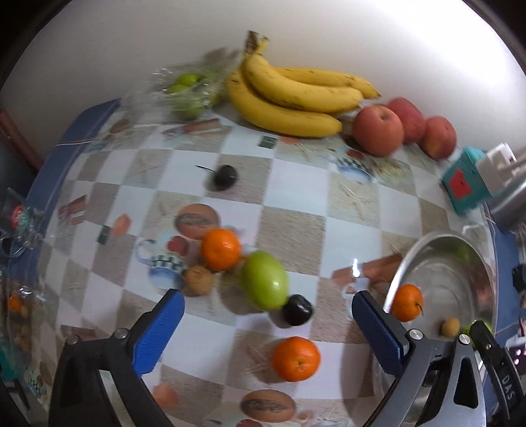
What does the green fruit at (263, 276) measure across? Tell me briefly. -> The physical width of the green fruit at (263, 276) comes out to 3.5 centimeters.
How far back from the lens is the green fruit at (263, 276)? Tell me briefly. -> The green fruit at (263, 276) sits 14.7 centimeters from the camera.
